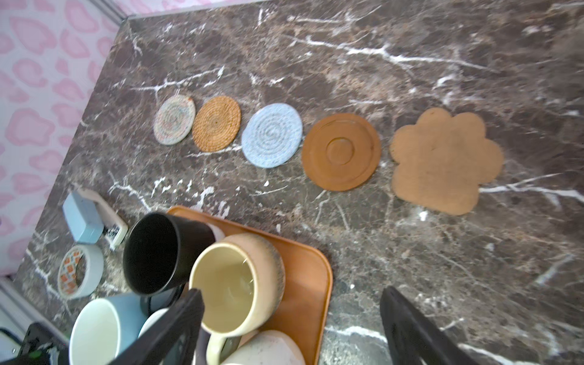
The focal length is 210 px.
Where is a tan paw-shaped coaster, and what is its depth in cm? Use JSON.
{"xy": [445, 155], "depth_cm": 25.0}
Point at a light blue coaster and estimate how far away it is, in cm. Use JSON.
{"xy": [272, 133], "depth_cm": 33.7}
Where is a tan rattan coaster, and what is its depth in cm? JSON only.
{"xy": [217, 120], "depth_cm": 38.4}
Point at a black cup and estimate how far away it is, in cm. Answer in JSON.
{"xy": [167, 242], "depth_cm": 29.8}
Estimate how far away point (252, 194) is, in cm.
33.3
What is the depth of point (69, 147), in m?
0.539
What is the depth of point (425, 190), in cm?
24.9
